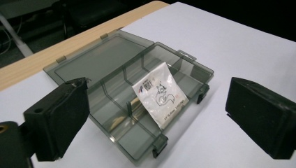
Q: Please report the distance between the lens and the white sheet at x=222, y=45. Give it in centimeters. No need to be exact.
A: about 39 cm
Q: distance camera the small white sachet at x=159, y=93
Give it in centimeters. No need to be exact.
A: about 24 cm
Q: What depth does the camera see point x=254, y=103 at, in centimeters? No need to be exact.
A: about 7 cm
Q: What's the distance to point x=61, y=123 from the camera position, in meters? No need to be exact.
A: about 0.07 m
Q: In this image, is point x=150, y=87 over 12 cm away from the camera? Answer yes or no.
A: yes
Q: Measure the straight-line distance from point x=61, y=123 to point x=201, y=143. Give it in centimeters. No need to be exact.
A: about 21 cm
